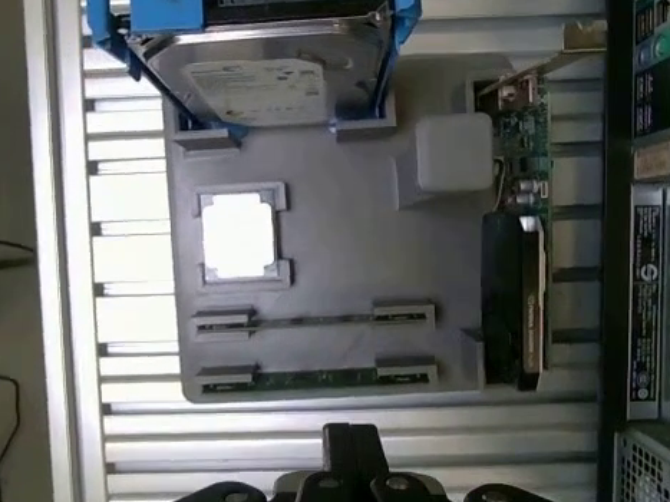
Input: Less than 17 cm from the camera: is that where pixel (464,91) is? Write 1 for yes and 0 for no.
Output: 0
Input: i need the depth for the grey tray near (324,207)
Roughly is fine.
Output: Somewhere near 35 cm.
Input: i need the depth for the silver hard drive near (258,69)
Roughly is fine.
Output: Roughly 24 cm from the viewpoint.
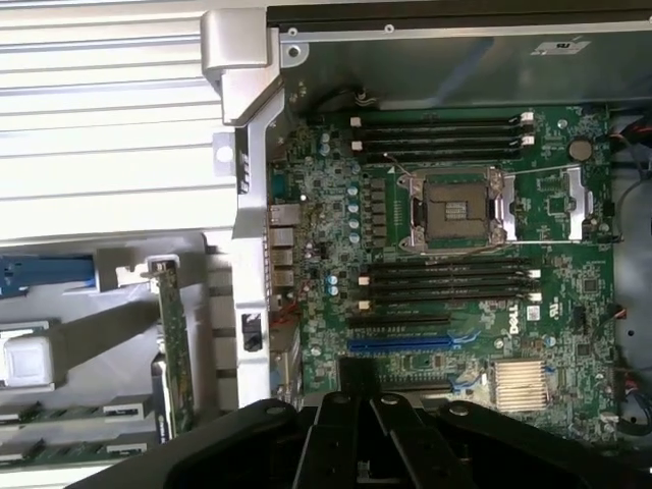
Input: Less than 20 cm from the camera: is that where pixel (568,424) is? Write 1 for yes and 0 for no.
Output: 0
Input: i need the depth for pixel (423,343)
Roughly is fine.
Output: Somewhere near 35 cm.
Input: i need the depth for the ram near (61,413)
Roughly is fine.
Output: Roughly 37 cm from the viewpoint.
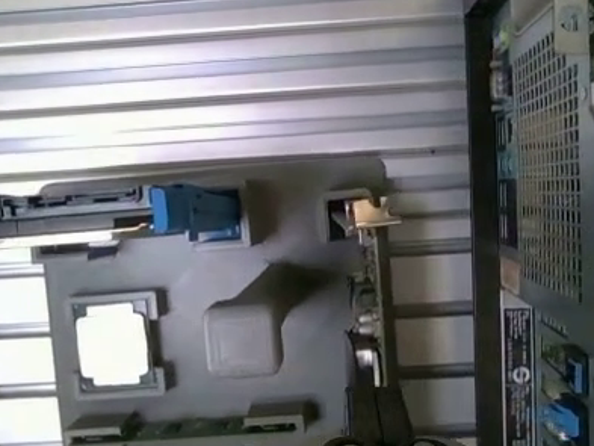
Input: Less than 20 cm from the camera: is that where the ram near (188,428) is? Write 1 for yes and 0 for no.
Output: 0
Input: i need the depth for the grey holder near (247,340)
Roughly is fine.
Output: Somewhere near 23 cm.
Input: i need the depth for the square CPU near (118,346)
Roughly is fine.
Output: Roughly 37 cm from the viewpoint.
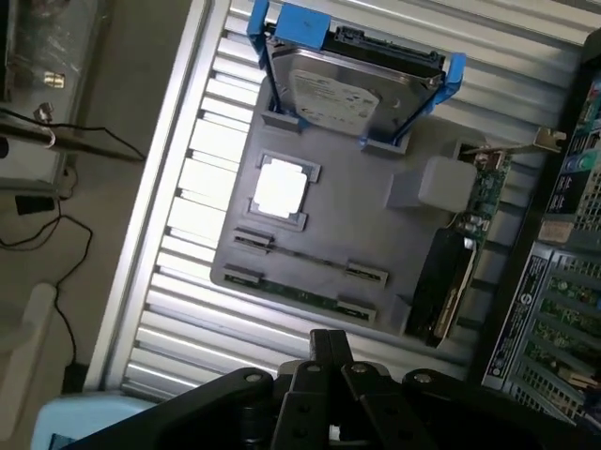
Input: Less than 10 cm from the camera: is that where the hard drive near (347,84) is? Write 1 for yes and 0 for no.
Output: 0
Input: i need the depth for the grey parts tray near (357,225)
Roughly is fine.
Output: Somewhere near 35 cm.
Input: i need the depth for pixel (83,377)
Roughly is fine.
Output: Roughly 128 cm from the viewpoint.
